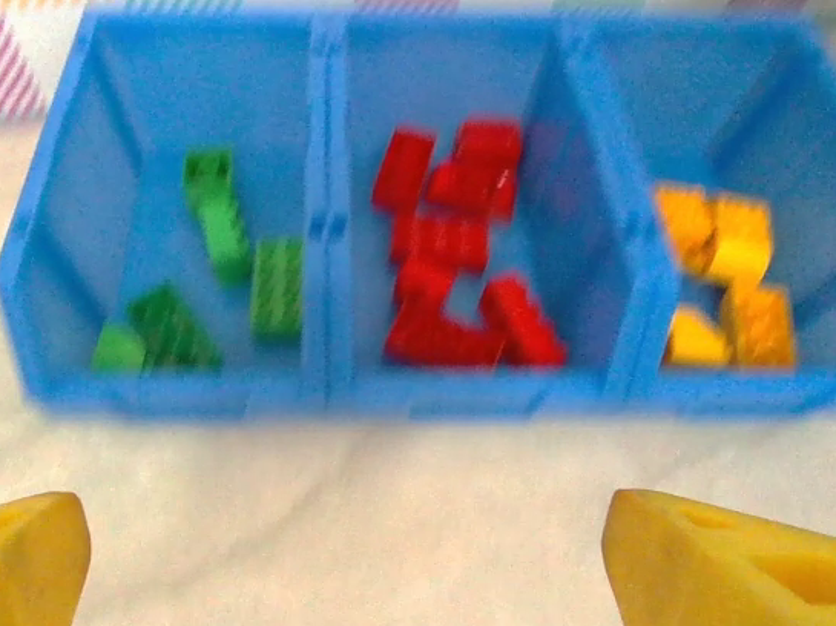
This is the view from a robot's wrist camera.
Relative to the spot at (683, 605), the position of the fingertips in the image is higher.
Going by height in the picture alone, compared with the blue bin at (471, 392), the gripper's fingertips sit lower.
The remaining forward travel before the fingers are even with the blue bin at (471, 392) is 19 cm.
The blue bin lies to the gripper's right.
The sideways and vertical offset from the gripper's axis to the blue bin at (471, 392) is 7 cm to the right and 11 cm down.
